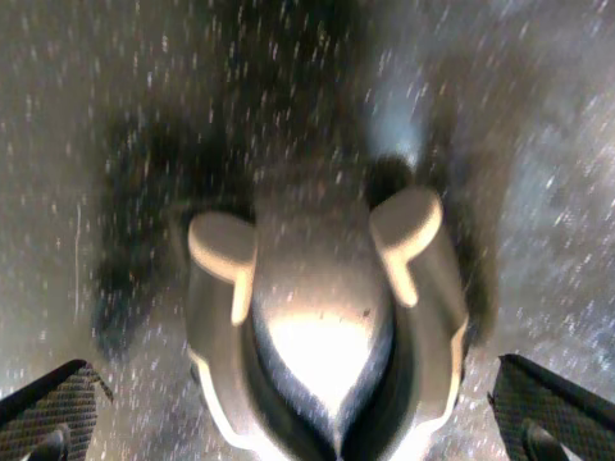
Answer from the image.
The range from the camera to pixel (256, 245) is 8.7 cm.
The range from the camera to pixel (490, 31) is 7.1 cm.
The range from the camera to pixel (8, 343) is 9.6 cm.
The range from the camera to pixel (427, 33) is 7.1 cm.
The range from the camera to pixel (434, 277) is 8.1 cm.
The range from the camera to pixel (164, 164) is 7.8 cm.
